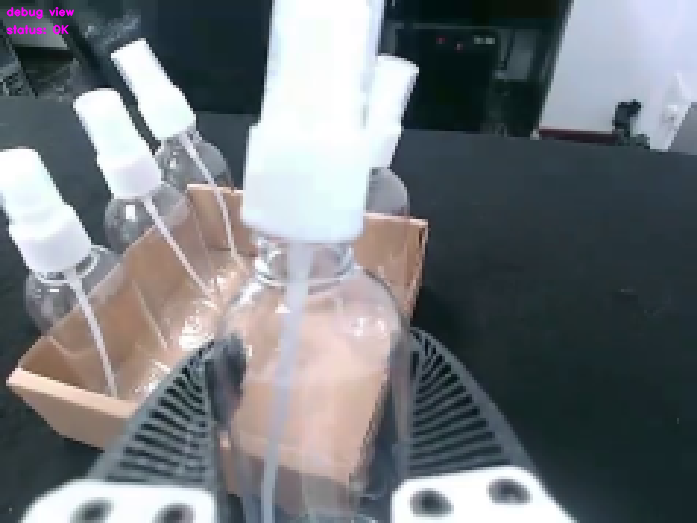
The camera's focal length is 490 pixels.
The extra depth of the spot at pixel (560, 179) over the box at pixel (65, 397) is 162 mm.
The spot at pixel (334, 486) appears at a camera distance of 112 mm.
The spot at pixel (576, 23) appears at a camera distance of 1414 mm.
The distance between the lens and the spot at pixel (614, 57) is 1400 mm.
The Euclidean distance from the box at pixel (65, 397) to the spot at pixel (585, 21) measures 1612 mm.
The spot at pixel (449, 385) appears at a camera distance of 103 mm.
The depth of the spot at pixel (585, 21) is 1403 mm.
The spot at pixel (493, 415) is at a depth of 95 mm.
